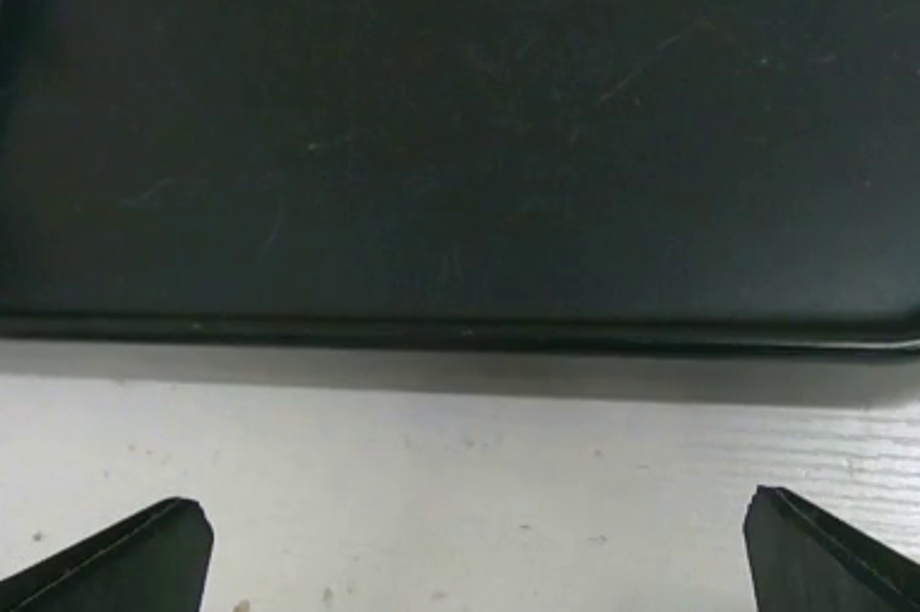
forward reach from the gripper tips to the black tray at pixel (x=546, y=78):
5.8 inches.
left or right from the jaws to the black tray at pixel (x=546, y=78):
Right.
